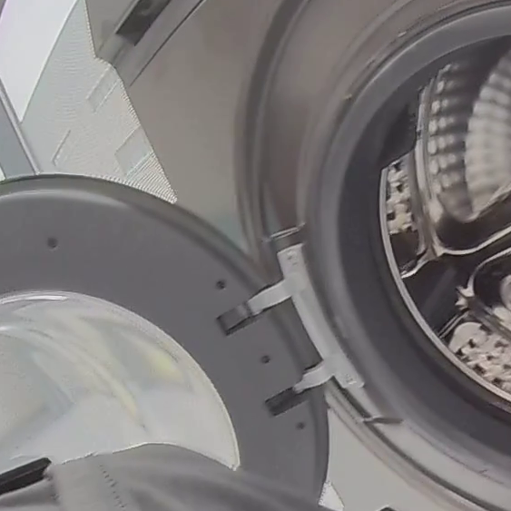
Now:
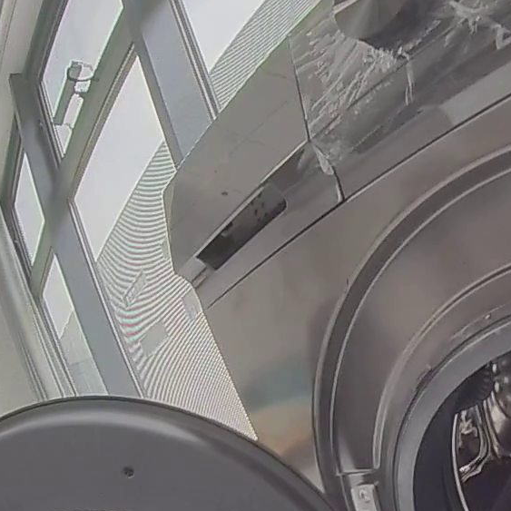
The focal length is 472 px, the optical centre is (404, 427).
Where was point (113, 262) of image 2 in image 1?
[39, 121]
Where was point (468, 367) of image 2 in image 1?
[386, 88]
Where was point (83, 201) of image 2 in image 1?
[0, 54]
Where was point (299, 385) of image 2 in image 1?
[223, 150]
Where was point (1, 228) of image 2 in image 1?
out of view
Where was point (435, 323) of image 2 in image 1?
[353, 54]
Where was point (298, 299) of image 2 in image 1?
[217, 53]
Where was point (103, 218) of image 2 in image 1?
[25, 74]
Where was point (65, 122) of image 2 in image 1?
out of view
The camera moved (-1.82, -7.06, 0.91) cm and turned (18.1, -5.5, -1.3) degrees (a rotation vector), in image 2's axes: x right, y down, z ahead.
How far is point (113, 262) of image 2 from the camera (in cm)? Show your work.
In image 1: (39, 121)
Lens distortion: too large to triangulate
Depth by eye ≈ 199.9 cm
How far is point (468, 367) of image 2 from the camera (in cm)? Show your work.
In image 1: (386, 88)
Lens distortion: too large to triangulate
Depth by eye ≈ 26.0 cm
